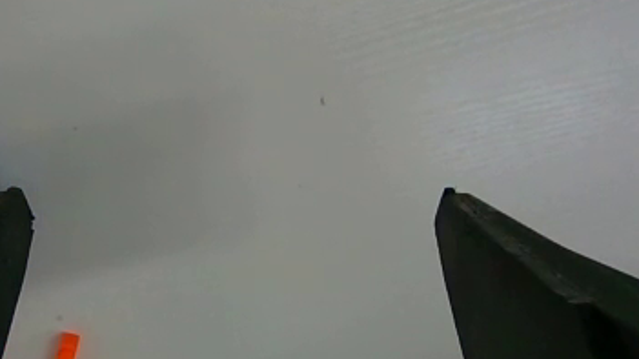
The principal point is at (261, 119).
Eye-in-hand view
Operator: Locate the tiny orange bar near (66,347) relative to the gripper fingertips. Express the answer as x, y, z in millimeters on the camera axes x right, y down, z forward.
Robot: -78, 80, 157
